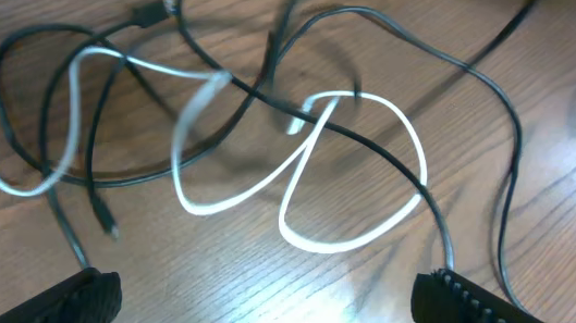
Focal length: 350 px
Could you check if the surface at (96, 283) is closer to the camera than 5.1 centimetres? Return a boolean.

False

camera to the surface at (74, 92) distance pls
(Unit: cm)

25

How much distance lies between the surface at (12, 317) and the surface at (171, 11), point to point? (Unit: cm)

26

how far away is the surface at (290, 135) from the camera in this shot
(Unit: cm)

29

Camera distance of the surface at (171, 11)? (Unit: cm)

28

